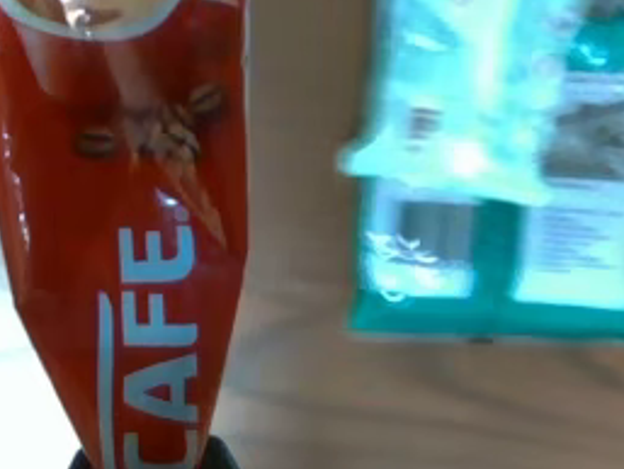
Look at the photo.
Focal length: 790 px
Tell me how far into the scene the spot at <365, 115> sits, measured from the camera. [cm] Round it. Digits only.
38
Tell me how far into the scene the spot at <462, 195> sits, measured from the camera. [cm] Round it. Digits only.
38
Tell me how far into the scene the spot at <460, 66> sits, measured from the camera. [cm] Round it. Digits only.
35
